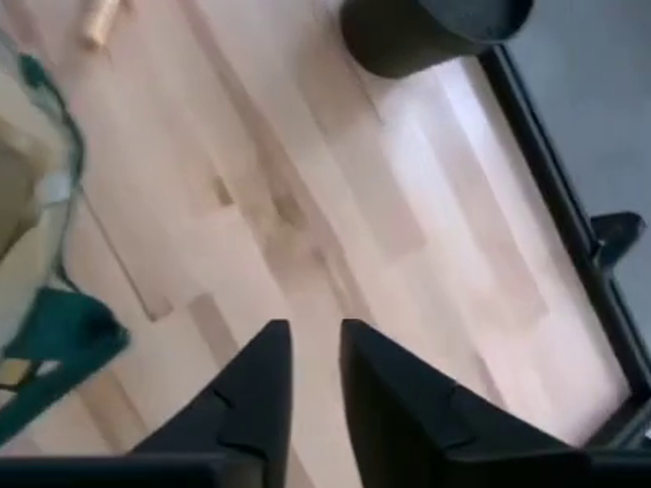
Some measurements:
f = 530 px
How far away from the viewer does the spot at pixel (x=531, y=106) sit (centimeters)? Maybe 49.2 cm.
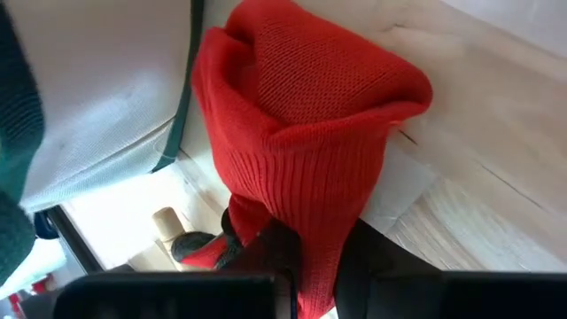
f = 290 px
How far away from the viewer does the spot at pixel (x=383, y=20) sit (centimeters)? Maybe 9.6 cm.
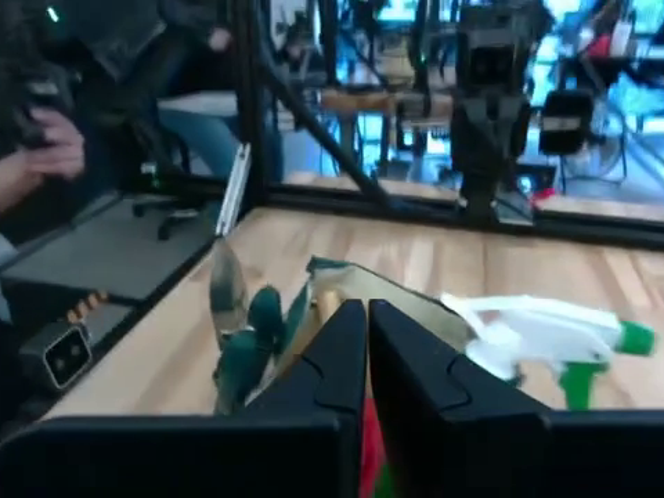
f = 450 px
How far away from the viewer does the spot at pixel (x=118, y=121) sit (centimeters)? Maybe 77.3 cm.
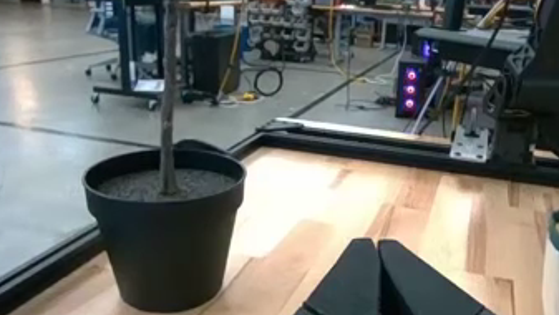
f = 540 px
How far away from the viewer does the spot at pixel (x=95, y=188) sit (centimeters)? Maybe 43.1 cm.
